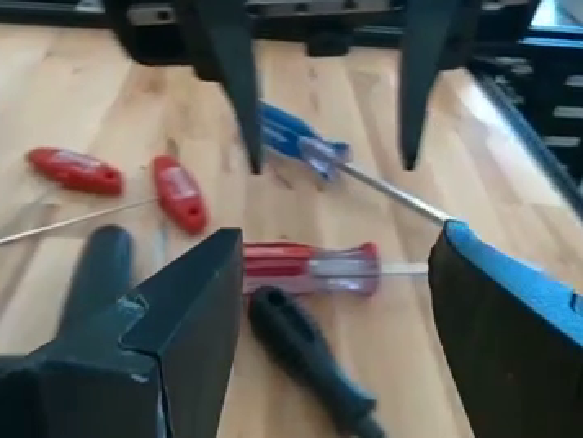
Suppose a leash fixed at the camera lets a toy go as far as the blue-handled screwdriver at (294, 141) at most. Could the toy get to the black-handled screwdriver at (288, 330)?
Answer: yes
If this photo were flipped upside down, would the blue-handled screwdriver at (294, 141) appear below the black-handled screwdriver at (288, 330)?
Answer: yes
